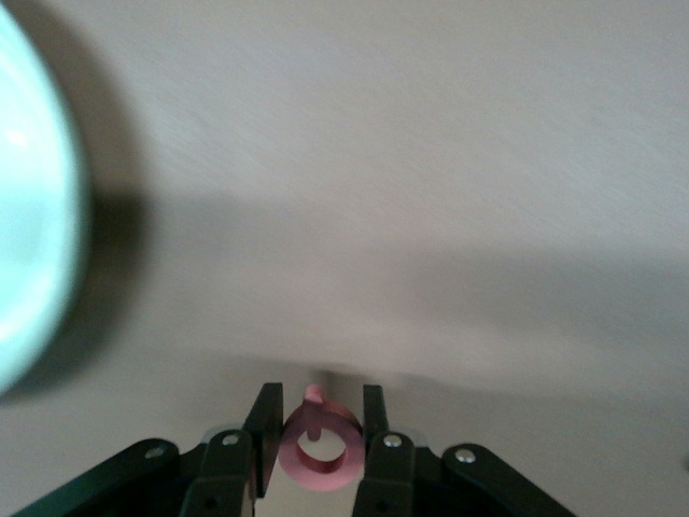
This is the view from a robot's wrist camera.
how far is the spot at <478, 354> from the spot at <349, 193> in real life 3.4 in.
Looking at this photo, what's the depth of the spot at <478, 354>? 6.9 in.
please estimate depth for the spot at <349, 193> 6.7 in.
